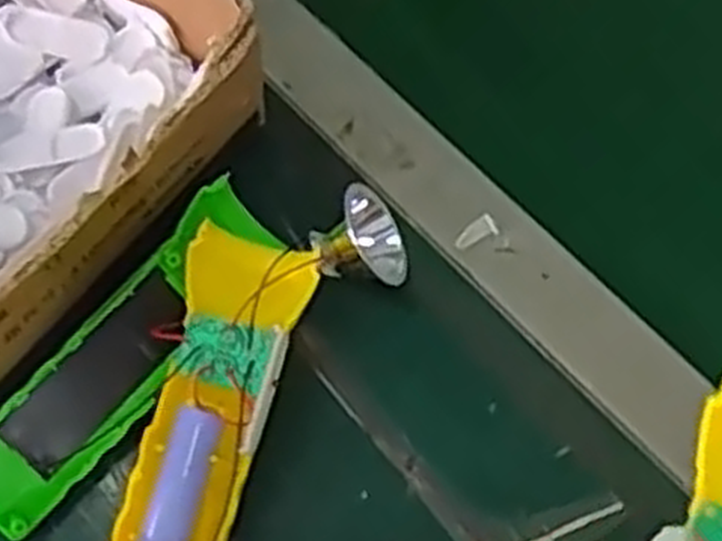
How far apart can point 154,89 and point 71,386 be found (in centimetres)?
12.9

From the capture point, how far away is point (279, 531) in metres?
0.408

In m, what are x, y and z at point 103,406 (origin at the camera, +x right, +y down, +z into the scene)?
(-0.106, 0.056, 0.438)

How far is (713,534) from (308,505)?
161mm

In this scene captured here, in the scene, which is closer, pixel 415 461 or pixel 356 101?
pixel 415 461

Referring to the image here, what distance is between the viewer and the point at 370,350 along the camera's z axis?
1.464 ft

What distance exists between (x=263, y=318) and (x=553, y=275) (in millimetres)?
129

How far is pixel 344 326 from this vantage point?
1.468 ft

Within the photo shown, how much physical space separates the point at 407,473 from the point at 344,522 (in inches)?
1.24

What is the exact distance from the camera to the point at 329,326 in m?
0.448

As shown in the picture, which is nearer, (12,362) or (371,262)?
(12,362)

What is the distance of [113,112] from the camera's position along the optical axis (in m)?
0.441

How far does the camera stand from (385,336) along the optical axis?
0.447 metres

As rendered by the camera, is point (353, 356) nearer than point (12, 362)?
No

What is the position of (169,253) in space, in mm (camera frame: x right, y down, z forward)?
(-77, -7, 428)

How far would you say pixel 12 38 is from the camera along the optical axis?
46.8 centimetres

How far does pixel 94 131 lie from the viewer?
1.426 ft

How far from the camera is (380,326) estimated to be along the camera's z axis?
448mm

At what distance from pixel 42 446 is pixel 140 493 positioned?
0.059m

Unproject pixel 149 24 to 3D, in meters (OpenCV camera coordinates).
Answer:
(-0.092, -0.107, 0.467)

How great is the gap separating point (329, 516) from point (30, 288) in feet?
0.465
